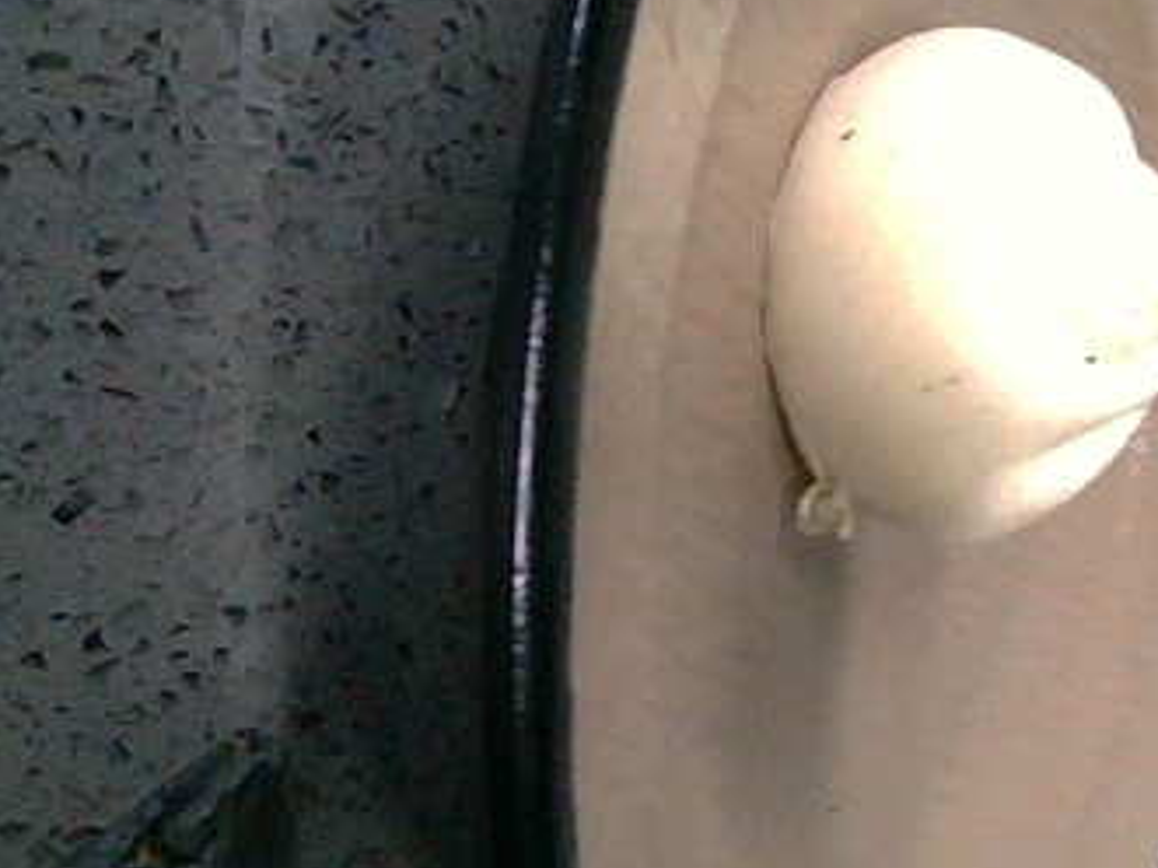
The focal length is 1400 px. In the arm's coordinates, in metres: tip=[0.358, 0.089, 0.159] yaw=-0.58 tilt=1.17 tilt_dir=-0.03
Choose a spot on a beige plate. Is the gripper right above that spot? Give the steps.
Beige plate: pixel (848, 789)
Where the gripper would land: (258, 701)
Gap right in the image ≈ 0.081 m
Gap up in the image ≈ -0.023 m
Image right, in the arm's axes = (cos(yaw), sin(yaw)) = (cos(-0.58), sin(-0.58)) = (0.836, -0.548)
Image up, in the arm's axes = (-sin(yaw), cos(yaw)) = (0.548, 0.836)
Move = gap right · image right + gap up · image up = 0.081 · (0.836, -0.548) + (-0.023) · (0.548, 0.836) = (0.055, -0.064) m
New position = tip + move = (0.358, 0.089) + (0.055, -0.064) = (0.413, 0.025) m
Distance to move = √(0.055² + (-0.064)²) = 0.084 m
Lined up (within 0.02 m)? 0.084 ≥ 0.02, so no
